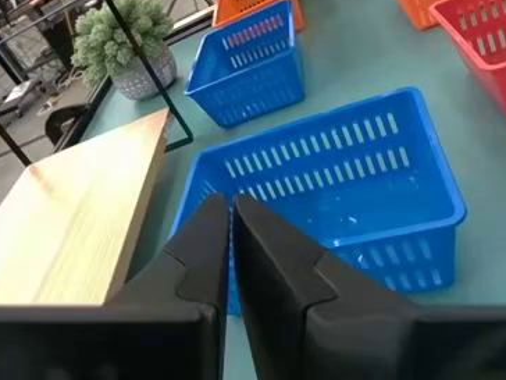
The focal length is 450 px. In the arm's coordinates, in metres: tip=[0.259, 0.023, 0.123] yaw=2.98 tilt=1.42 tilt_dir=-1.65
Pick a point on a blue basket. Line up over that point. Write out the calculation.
Blue basket: pixel (346, 170)
Going straight down, the gripper lands: below the image
Offset right in the image ≈ 0.040 m
Offset up in the image ≈ 0.265 m
Image right, in the arm's axes = (cos(yaw), sin(yaw)) = (cos(2.98), sin(2.98)) = (-0.987, 0.161)
Image up, in the arm's axes = (-sin(yaw), cos(yaw)) = (-0.161, -0.987)
Move = offset right × image right + offset up × image up = 0.040 × (-0.987, 0.161) + 0.265 × (-0.161, -0.987) = (-0.082, -0.255) m
Goal = tip + move = (0.259, 0.023) + (-0.082, -0.255) = (0.177, -0.232) m
Length of the move = √((-0.082)² + (-0.255)²) = 0.268 m
Lined up to begin with (within 0.02 m)? 0.268 ≥ 0.02, so no
